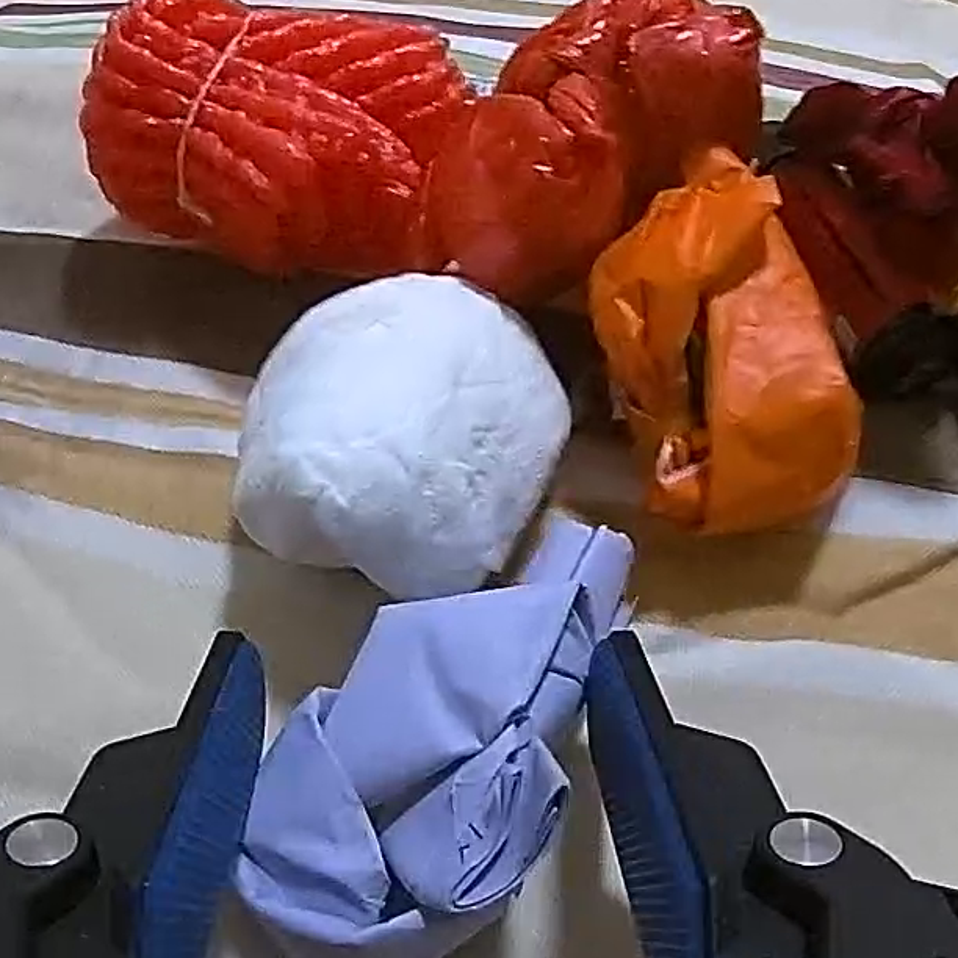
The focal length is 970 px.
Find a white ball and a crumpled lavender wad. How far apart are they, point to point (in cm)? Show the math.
White ball: at (401, 457), depth ≈ 12.6 cm
Crumpled lavender wad: at (428, 791), depth ≈ 10.7 cm
Gap in the image plane ≈ 3.8 cm
Depth gap = 12.6 − 10.7 = 1.9 cm
Straight-line distance = √(gap in the image plane² + depth gap²) = √(3.8² + 1.9²) = 4.2 cm
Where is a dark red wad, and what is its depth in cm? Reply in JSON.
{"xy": [911, 177], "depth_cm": 14.4}
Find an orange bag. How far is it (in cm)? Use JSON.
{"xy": [716, 382], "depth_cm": 13.6}
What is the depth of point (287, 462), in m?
0.124
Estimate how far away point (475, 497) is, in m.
0.133
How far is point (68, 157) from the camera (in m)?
0.226
